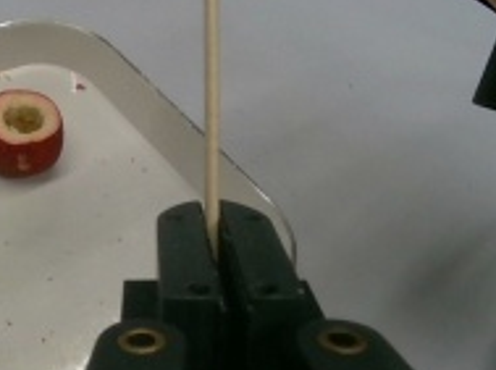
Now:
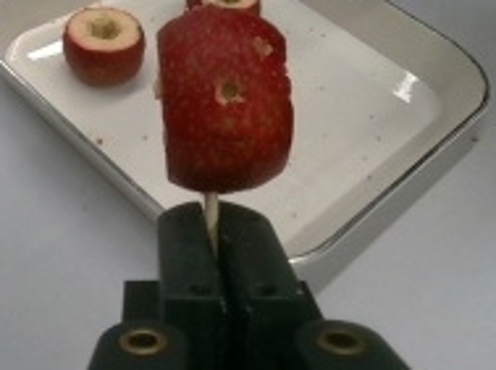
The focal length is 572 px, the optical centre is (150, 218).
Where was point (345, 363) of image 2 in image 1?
on the gripper
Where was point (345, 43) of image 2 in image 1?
[166, 181]
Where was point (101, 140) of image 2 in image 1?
out of view
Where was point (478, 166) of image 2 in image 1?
hidden
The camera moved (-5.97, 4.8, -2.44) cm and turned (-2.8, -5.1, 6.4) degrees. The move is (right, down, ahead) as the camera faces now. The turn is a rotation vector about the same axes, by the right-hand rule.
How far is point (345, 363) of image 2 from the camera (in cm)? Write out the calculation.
Match in image 1: it moves with the camera, so can't triangulate
Depth by eye ≈ 6.5 cm
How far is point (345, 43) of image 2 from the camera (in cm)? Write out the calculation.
Match in image 1: (166, 181)
Lens distortion: small
With the camera's turn undone = (166, 181) rotated by (2.8, 5.1, -6.4) degrees = (211, 148)
Disparity in x = 211 - 345 = -134 px
Pixels from centre = 211 - 150 = 61 px
Depth = (focal length × move right - pixels from centre × move ahead) / disparity = (572 × (-5.97) - 61 × (-2.44)) / (-134) = (-3414.84 - (-148.84)) / (-134) = -3266 / (-134) = 24.4 cm
